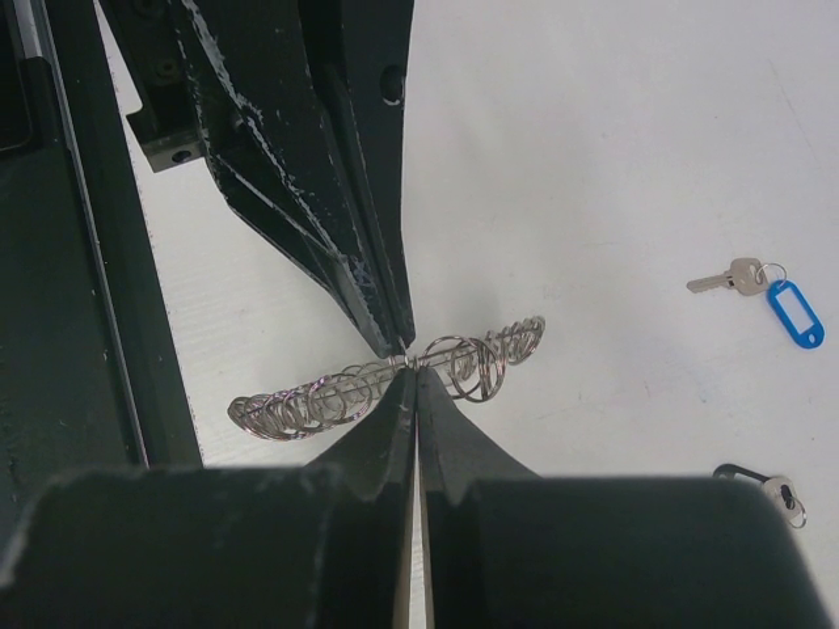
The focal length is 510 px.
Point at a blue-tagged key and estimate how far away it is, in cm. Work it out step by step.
Location: (788, 302)
Endpoints: (774, 282), (817, 346)
Size in the image = √((817 − 774)² + (346 − 282)²) = 77 px
True size ≈ 4.9 cm
Distance = focal length × true size / size in the image = 510 × 4.9 / 77 = 32.5 cm
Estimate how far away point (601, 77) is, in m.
0.352
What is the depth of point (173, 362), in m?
0.305
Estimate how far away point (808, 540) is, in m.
0.304
